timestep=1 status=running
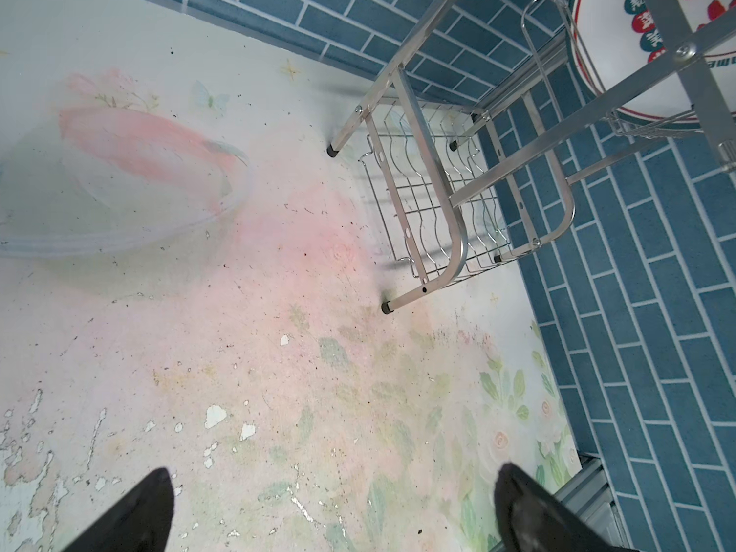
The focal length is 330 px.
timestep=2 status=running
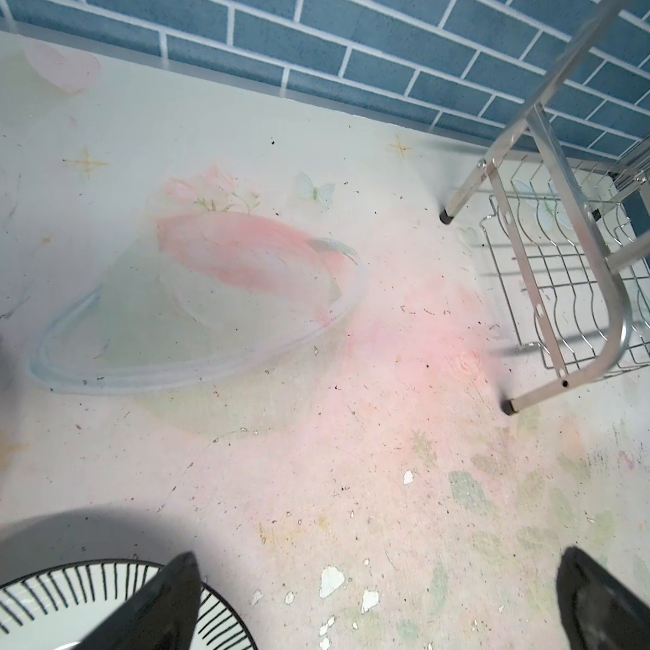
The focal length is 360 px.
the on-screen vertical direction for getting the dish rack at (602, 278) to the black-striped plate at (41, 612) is down
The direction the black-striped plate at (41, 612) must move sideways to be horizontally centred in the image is right.
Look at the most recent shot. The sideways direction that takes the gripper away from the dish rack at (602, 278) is left.
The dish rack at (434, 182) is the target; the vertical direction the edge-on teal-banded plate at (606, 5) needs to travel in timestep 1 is down.
